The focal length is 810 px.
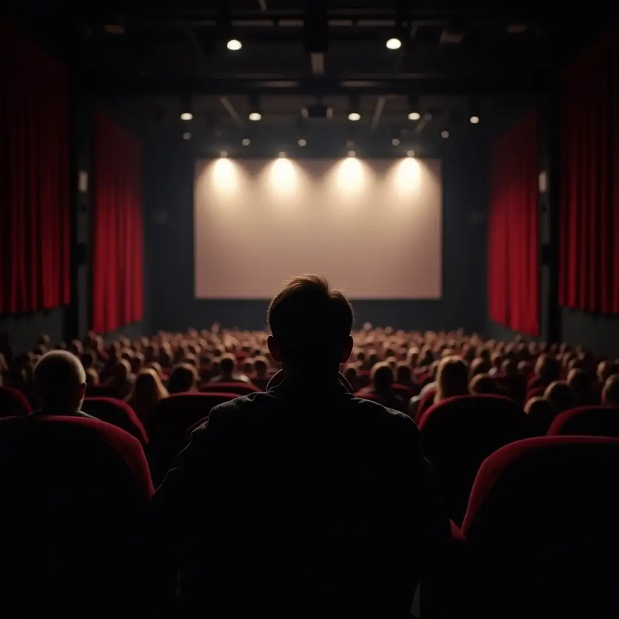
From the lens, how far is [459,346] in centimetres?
1206

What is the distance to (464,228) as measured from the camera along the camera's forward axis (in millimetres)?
22469

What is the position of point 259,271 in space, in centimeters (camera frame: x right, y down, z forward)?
(-134, -101, 2156)

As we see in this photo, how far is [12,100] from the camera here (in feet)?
38.8

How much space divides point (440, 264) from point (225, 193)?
601 cm

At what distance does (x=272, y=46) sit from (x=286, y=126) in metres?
6.82

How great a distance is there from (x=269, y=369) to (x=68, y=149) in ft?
24.8

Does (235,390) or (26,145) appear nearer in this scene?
(235,390)

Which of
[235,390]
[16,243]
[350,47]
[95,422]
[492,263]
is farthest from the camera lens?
[492,263]

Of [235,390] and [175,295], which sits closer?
[235,390]

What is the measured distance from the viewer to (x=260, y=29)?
13.3m

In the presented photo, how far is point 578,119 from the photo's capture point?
1362 cm

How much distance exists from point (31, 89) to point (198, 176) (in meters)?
8.99

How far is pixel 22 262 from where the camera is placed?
1243 cm

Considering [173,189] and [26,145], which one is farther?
[173,189]

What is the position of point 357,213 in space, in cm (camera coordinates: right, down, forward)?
(126, -252, 2125)

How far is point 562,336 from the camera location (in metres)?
15.0

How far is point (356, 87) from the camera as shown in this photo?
47.9 ft

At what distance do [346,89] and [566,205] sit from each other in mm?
4466

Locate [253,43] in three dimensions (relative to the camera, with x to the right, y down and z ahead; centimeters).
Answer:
(-97, -461, 1401)

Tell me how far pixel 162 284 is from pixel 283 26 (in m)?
10.9

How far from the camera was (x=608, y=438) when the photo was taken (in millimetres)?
1845

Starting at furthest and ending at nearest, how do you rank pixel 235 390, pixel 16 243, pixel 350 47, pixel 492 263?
1. pixel 492 263
2. pixel 350 47
3. pixel 16 243
4. pixel 235 390
